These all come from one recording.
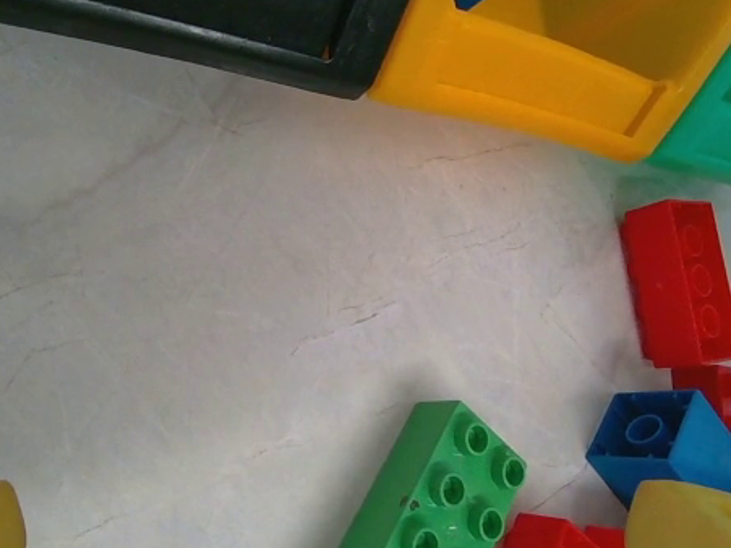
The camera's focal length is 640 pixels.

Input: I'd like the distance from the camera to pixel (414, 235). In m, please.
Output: About 0.208 m
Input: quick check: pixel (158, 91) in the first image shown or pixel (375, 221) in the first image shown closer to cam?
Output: Pixel (158, 91) in the first image shown
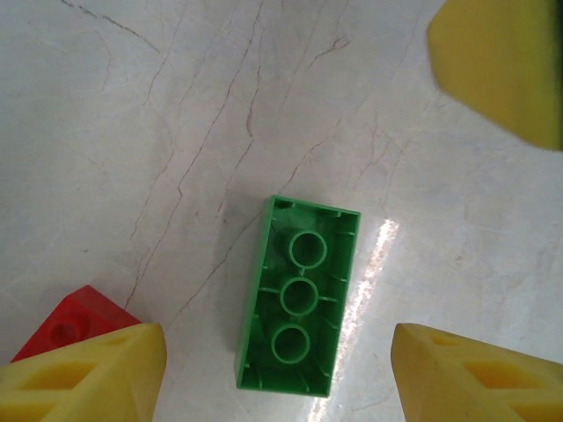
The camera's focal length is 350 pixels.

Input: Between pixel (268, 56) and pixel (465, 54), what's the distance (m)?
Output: About 0.087 m
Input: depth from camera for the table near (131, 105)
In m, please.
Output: About 0.127 m
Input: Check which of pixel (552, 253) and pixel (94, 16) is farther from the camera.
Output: Pixel (552, 253)
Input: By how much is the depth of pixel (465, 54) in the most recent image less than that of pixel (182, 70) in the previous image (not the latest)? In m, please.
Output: 0.106 m
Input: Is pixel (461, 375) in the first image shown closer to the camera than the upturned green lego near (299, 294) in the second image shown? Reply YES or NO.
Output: NO
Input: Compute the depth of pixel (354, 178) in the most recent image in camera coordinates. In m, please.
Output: About 0.142 m
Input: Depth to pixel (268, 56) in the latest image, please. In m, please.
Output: About 0.137 m
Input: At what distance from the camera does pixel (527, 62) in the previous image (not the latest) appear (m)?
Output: About 0.188 m
